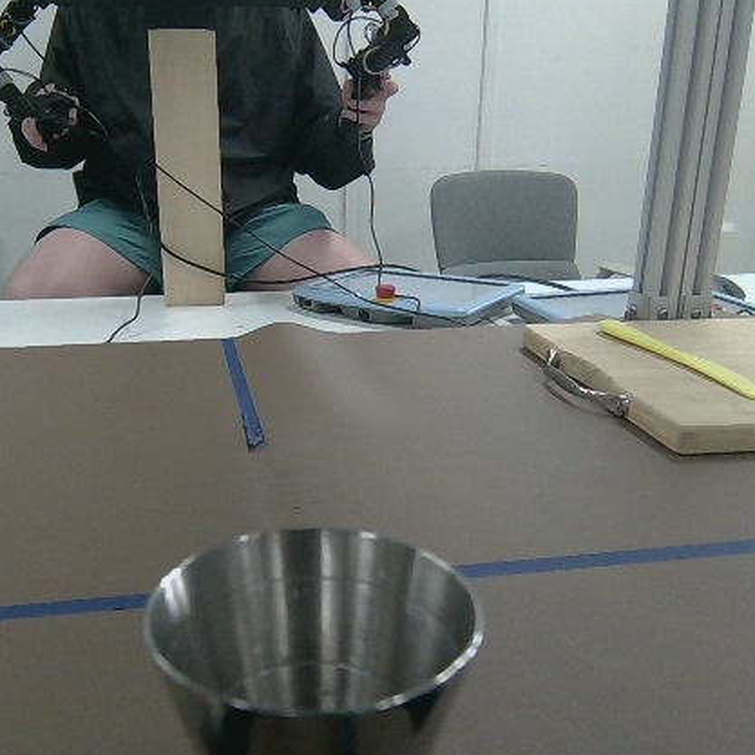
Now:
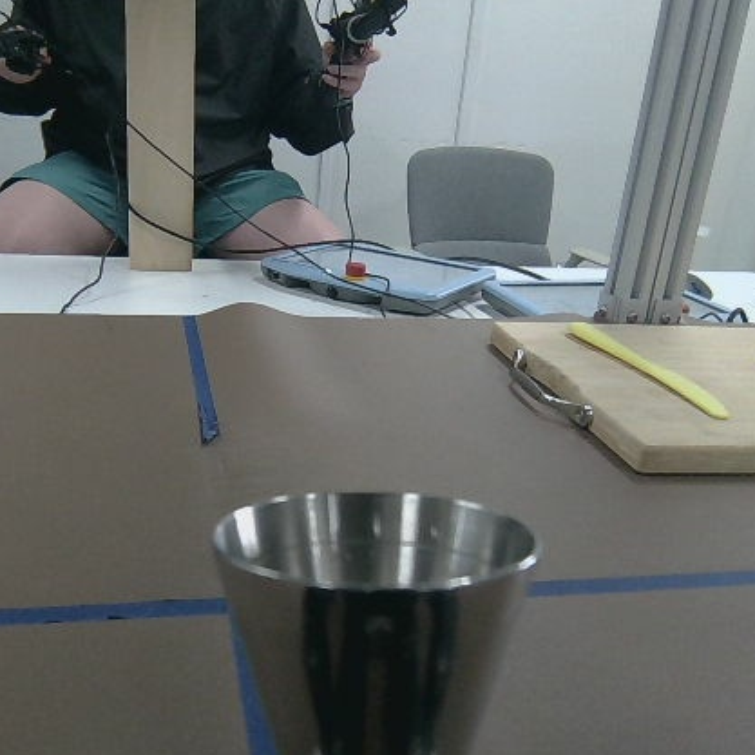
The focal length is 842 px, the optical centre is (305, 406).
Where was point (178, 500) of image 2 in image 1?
[229, 499]
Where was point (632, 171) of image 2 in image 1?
[652, 171]
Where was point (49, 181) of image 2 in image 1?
[84, 228]
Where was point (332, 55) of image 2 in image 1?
[351, 92]
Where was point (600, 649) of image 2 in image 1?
[648, 612]
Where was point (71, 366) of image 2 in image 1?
[119, 388]
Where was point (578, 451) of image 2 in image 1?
[616, 438]
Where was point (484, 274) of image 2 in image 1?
[513, 289]
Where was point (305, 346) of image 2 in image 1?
[341, 359]
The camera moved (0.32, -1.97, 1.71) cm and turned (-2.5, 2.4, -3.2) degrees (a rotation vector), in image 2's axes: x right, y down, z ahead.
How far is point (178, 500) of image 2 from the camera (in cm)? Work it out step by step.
Same point in image 1: (229, 499)
Lens distortion: small
Without the rotation = (229, 499) rotated by (2.5, -2.4, 3.2) degrees = (190, 457)
Disparity in y = 457 - 500 = -43 px
Pixels from centre = 457 - 406 = 51 px
Depth = (focal length · move down - pixels from centre · move ahead) / disparity = (842 · (-1.97) - 51 · 1.71) / (-43) = (-1658.74 - 87.21) / (-43) = -1745.95 / (-43) = 40.6 cm
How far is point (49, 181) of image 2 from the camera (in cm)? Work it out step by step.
Same point in image 1: (84, 228)
Lens distortion: small
Without the rotation = (84, 228) rotated by (2.5, -2.4, 3.2) degrees = (55, 174)
Disparity in y = 174 - 181 = -7 px, too small to triangulate
Depth ≈ 144.5 cm
